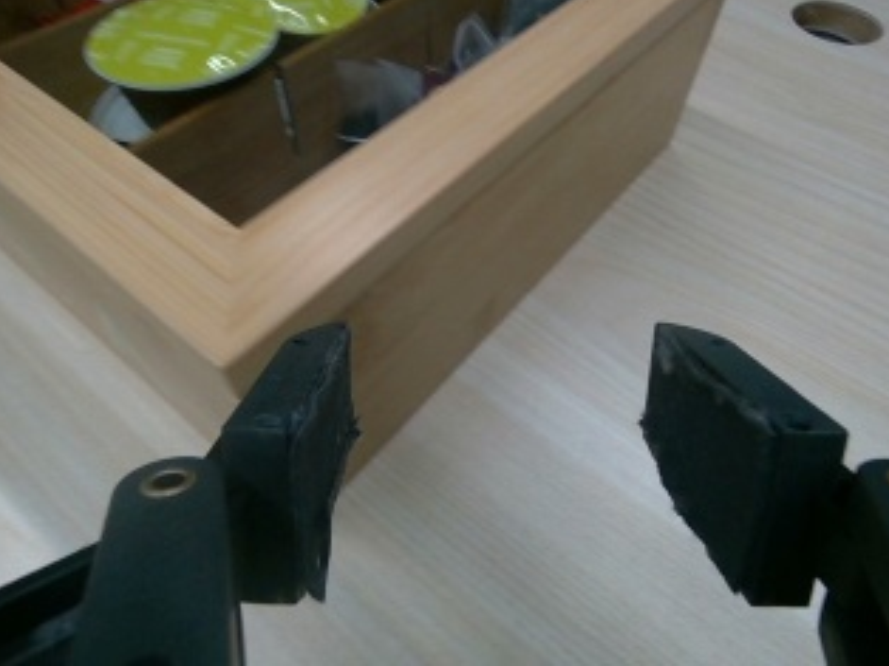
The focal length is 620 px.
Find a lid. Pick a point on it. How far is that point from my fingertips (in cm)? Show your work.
Where the fingertips would meet: pixel (494, 361), depth ≈ 11.2 cm
Lid: pixel (179, 41), depth ≈ 17.3 cm
Ahead = object depth − fingertip depth = 17.3 − 11.2 = 6.1 cm
Right of the fingertips ≈ -8.4 cm
Down from the fingertips ≈ -8.7 cm
Straight-line distance = √(ahead² + right² + down²) = √(6.1² + (-8.4)² + (-8.7)²) = 13.5 cm
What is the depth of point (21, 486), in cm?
18.1
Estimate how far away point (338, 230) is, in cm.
12.6
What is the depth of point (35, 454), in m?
0.19
